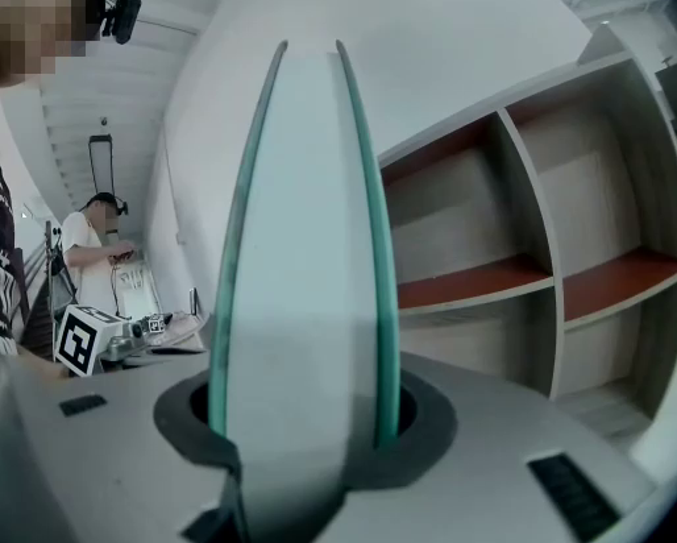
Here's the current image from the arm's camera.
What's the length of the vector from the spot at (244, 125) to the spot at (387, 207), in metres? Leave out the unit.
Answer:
0.593
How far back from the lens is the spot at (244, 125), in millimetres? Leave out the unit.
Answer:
540
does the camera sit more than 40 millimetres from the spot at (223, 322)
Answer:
yep
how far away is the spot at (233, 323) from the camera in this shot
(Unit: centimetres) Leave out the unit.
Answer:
6.3
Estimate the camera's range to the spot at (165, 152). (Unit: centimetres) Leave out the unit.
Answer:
110.3
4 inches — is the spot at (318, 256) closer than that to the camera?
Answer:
yep
